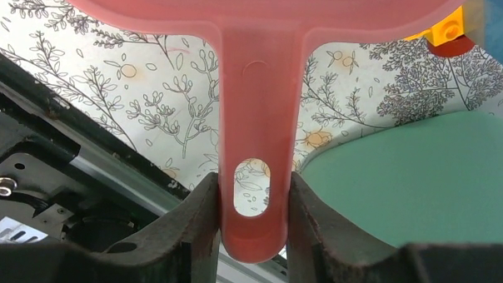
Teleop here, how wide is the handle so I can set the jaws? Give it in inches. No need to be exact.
1
